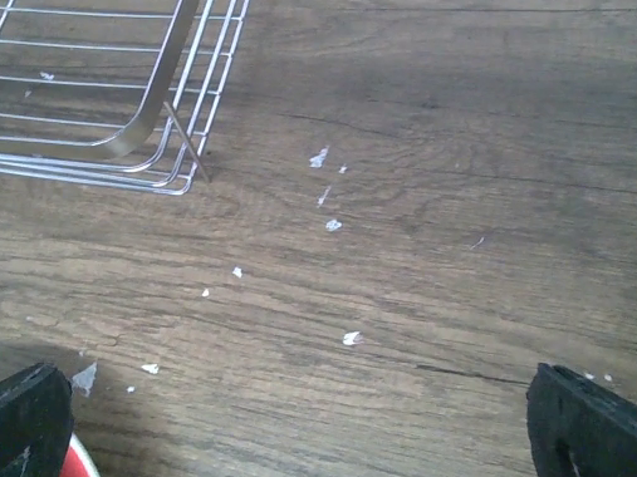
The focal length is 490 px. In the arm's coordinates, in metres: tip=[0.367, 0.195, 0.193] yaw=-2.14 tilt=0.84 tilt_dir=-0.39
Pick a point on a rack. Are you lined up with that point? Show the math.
Rack: pixel (65, 54)
Where the gripper would land, going straight down: (367, 408)
Gap right in the picture ≈ -0.221 m
Gap up in the picture ≈ 0.260 m
Picture right, in the arm's axes = (cos(yaw), sin(yaw)) = (cos(-2.14), sin(-2.14)) = (-0.539, -0.842)
Picture up, in the arm's axes = (-sin(yaw), cos(yaw)) = (0.842, -0.539)
Move = gap right × picture right + gap up × picture up = -0.221 × (-0.539, -0.842) + 0.260 × (0.842, -0.539) = (0.338, 0.046) m
Target = tip + move = (0.367, 0.195) + (0.338, 0.046) = (0.705, 0.241) m
Distance to move = √(0.338² + 0.046²) = 0.341 m
Lined up (within 0.02 m)? 0.341 ≥ 0.02, so no
